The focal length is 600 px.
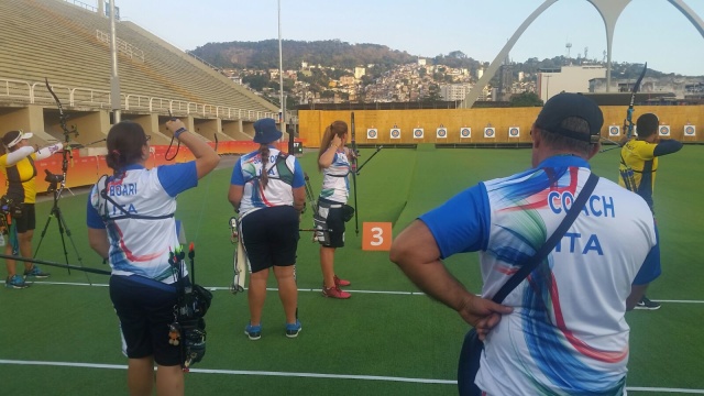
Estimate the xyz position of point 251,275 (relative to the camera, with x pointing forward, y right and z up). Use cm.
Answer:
(537, -89, -69)

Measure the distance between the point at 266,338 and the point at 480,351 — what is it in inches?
147

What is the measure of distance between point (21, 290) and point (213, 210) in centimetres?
703

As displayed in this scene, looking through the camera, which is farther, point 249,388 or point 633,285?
point 249,388

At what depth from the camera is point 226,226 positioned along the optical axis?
12.1 m

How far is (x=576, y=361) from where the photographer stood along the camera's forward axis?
6.30 ft

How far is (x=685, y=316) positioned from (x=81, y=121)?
90.4 feet

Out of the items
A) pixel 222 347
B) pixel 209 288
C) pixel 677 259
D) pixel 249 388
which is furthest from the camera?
pixel 677 259

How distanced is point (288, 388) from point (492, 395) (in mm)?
2785

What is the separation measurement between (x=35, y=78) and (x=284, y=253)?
28.2 m

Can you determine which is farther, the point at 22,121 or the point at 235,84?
the point at 235,84

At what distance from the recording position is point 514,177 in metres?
1.93

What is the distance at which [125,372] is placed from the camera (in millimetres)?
4840

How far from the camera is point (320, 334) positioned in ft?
18.7

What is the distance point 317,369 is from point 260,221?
4.36 feet

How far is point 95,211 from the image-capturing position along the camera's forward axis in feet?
11.5

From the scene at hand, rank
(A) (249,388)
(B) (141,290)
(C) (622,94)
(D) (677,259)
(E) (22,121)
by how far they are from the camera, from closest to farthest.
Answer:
1. (B) (141,290)
2. (A) (249,388)
3. (D) (677,259)
4. (E) (22,121)
5. (C) (622,94)

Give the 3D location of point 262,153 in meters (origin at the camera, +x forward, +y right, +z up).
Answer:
(5.34, -0.79, 0.39)

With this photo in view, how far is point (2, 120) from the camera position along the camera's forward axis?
2370 cm

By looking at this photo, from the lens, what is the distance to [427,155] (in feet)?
115

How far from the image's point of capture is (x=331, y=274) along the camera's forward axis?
6945 millimetres

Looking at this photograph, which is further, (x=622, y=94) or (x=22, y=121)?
(x=622, y=94)

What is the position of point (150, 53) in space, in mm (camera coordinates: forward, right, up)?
(49594, -16548, 11859)
